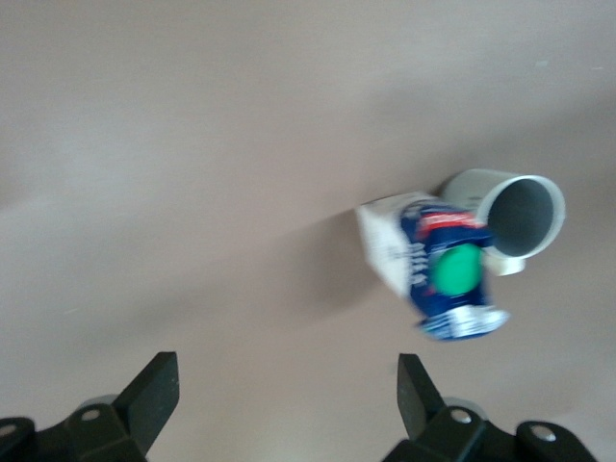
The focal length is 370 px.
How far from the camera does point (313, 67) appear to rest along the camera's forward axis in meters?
0.389

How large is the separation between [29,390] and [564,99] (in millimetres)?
728

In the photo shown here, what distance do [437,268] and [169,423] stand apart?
0.424 metres

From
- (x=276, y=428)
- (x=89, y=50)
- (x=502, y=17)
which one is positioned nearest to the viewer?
(x=89, y=50)

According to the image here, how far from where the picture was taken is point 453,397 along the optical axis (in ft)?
1.708

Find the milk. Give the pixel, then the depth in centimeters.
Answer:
(438, 269), 26.5 centimeters

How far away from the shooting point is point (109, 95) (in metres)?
0.379

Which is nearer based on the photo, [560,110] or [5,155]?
[5,155]

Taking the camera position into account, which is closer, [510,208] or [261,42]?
[261,42]

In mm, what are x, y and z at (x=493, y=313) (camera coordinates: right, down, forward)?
(133, 57, 272)

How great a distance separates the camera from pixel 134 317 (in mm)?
447

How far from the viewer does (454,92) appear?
1.341 ft

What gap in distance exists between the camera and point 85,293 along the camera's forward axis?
0.433 metres

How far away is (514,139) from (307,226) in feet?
0.853

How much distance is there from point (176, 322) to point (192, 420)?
0.478ft

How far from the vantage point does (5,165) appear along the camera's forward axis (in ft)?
1.272

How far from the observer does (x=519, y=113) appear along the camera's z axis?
42.1cm

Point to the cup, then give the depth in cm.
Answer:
(515, 211), 41.4 cm

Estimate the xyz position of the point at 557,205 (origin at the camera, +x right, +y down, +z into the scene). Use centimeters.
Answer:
(23.7, -2.8, 35.5)
